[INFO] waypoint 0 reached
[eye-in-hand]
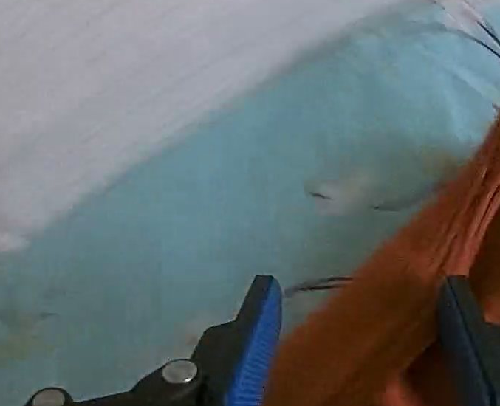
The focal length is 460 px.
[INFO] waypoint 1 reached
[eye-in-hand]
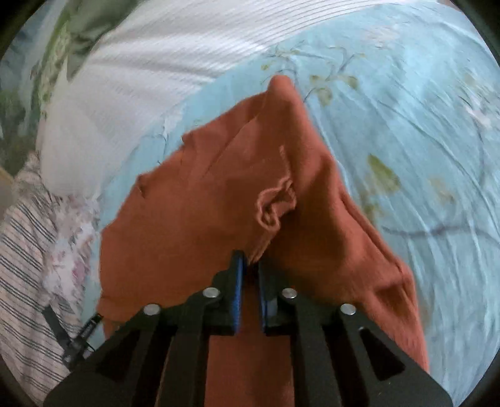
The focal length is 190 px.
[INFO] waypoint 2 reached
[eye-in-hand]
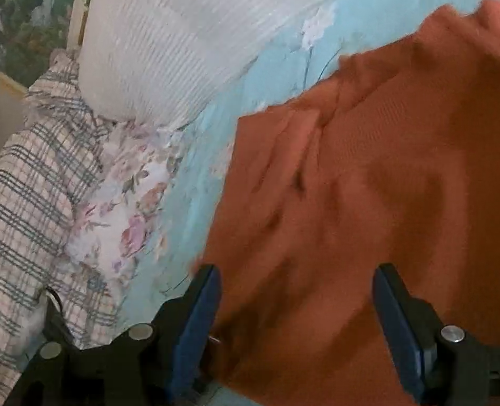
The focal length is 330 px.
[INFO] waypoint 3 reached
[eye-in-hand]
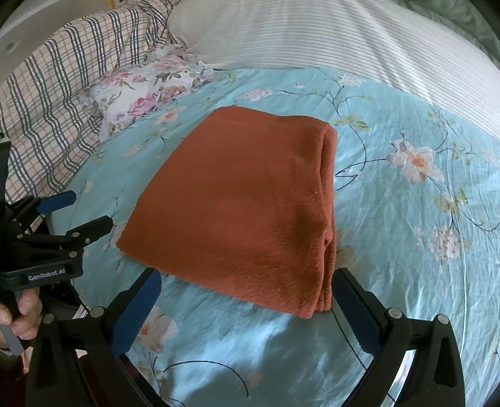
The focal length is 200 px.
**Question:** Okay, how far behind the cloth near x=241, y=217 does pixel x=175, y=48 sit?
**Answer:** Around 405 millimetres.

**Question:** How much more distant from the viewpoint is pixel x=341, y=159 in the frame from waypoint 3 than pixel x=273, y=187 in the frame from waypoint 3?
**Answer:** Around 74 millimetres.

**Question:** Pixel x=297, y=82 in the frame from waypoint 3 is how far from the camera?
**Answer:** Around 438 millimetres.

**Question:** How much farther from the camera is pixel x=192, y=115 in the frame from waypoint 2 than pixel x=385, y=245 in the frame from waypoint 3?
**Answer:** 525 millimetres.

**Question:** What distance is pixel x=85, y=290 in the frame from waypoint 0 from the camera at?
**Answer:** Around 236 millimetres.

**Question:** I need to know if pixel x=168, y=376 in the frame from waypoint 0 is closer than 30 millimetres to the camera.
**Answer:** No.

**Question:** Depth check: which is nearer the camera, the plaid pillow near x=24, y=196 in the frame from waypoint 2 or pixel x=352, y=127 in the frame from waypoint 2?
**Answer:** Pixel x=352, y=127 in the frame from waypoint 2.

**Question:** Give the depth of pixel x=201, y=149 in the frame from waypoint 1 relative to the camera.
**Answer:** Around 258 millimetres.

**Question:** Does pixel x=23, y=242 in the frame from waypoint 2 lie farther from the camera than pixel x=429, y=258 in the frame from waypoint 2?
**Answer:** Yes.

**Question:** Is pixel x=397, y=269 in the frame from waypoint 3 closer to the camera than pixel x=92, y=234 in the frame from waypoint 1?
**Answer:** Yes.

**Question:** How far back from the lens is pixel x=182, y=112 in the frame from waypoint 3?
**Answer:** Around 478 millimetres.

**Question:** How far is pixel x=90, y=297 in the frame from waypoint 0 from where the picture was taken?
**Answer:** Around 232 millimetres.

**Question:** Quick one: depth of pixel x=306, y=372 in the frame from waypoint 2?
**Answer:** Around 198 millimetres.

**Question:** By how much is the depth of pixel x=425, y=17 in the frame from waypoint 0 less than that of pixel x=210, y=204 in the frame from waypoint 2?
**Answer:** 277 millimetres.

